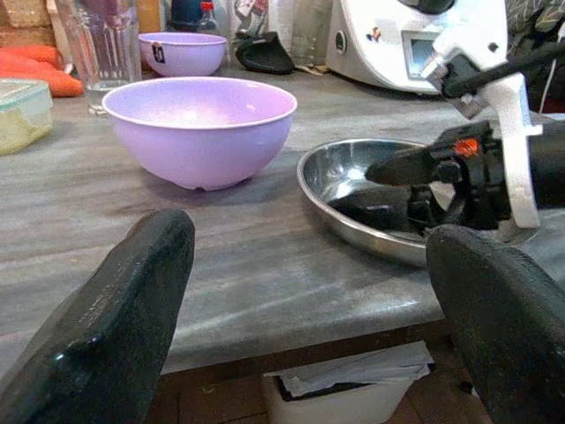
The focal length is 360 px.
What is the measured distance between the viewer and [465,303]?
0.273ft

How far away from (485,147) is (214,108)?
8.95 inches

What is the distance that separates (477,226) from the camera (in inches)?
7.89

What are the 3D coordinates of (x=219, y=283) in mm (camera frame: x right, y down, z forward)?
(-35, 39, 190)

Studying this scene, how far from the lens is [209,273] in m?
0.197

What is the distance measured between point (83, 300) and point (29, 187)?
0.256m

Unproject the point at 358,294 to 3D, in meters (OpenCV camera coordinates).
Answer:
(0.039, 0.044, 0.189)

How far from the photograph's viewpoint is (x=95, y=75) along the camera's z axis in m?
0.381

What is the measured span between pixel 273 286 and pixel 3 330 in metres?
0.123

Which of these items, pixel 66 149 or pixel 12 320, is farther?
pixel 66 149

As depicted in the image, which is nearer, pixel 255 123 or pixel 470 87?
pixel 470 87

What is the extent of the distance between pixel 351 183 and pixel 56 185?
22.6 centimetres

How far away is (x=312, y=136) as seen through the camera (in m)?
0.385

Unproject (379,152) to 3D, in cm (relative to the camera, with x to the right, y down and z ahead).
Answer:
(7.7, -4.7, 29.0)

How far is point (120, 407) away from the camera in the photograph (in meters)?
0.062

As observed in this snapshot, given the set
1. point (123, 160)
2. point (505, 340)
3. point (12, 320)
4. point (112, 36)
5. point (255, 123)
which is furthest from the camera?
point (112, 36)

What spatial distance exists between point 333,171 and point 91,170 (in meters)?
0.198

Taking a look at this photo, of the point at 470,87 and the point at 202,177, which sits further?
the point at 202,177

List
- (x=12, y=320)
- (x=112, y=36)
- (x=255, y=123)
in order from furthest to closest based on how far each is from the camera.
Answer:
(x=112, y=36) → (x=255, y=123) → (x=12, y=320)

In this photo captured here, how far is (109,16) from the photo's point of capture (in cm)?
35.6

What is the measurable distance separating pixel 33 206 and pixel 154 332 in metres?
0.224

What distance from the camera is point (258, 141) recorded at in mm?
235

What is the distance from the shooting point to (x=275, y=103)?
0.973 ft
